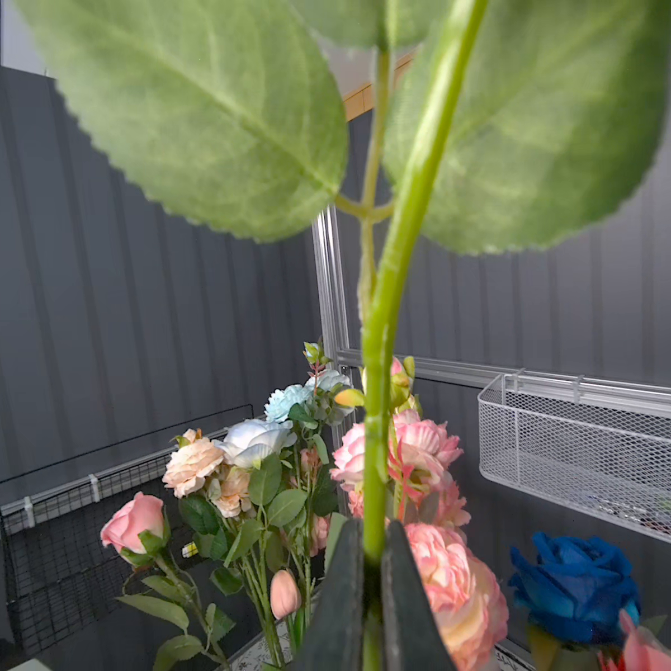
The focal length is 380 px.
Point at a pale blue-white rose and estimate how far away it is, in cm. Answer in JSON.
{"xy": [254, 439], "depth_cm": 43.1}
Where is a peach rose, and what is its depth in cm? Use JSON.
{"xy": [138, 515], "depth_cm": 37.2}
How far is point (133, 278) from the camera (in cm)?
60.9
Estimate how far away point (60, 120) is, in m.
0.54
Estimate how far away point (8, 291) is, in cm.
50.6
